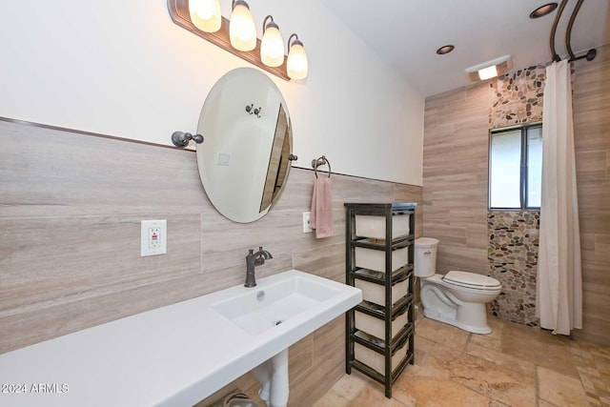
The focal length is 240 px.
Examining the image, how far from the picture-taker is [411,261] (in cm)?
176

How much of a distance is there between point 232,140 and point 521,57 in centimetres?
263

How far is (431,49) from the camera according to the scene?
1.97 metres

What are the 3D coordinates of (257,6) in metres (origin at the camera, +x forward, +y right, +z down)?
(1.18, -0.23, -0.97)

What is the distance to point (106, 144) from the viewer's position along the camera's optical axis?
0.77 meters

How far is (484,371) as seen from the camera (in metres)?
1.69

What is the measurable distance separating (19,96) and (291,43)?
1.11 meters

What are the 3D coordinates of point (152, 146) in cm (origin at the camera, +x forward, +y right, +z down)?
(86, -55, -21)

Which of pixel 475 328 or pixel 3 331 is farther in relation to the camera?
pixel 475 328

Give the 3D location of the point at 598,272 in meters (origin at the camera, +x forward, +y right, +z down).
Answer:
(1.97, 2.41, 0.56)

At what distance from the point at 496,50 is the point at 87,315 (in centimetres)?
304

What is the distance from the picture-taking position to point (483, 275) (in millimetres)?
2355

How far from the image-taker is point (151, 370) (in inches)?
21.2

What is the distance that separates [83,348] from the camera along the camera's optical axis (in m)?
0.63

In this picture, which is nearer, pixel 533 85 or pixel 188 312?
pixel 188 312

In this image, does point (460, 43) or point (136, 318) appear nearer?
point (136, 318)

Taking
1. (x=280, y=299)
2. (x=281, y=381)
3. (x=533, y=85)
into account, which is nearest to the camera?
(x=281, y=381)

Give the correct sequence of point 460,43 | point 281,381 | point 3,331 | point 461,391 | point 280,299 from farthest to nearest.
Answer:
point 460,43, point 461,391, point 280,299, point 281,381, point 3,331

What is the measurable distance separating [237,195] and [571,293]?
9.08 ft

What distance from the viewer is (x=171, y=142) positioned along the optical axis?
35.9 inches

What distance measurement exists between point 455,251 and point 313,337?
2031 mm

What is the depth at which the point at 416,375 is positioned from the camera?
167cm

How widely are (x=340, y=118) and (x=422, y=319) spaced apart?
7.03 ft
